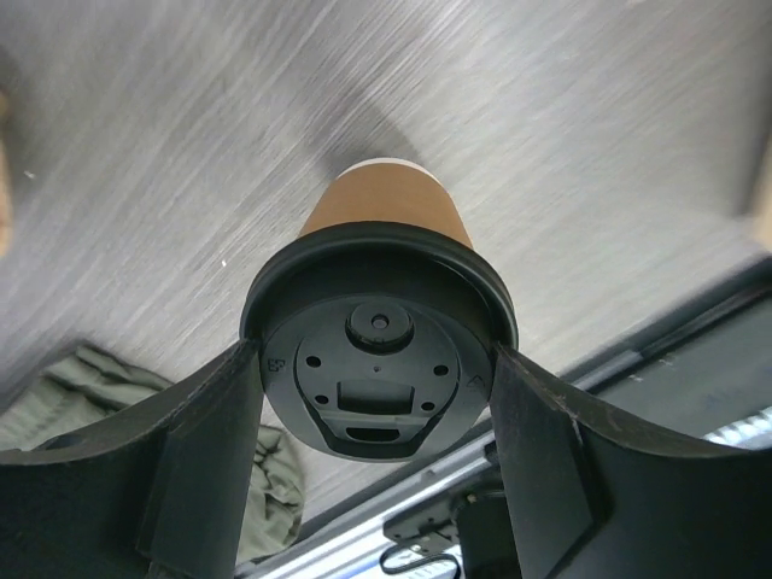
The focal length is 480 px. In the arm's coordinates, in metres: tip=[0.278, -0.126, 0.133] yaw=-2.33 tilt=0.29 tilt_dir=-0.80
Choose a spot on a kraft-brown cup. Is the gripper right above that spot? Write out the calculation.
Kraft-brown cup: at (379, 189)
Going straight down, the gripper lands at: (376, 350)
Gap right in the image ≈ 0.002 m
Gap up in the image ≈ 0.036 m
Image right, in the arm's axes = (cos(yaw), sin(yaw)) = (cos(-2.33), sin(-2.33)) = (-0.688, -0.725)
Image up, in the arm's axes = (-sin(yaw), cos(yaw)) = (0.725, -0.688)
Move = gap right * image right + gap up * image up = 0.002 * (-0.688, -0.725) + 0.036 * (0.725, -0.688) = (0.025, -0.026) m
New position = tip + move = (0.278, -0.126) + (0.025, -0.026) = (0.303, -0.152) m
Length of the move = sqrt(0.025^2 + (-0.026)^2) = 0.036 m
Lined up (within 0.02 m)? 0.036 >= 0.02, so no
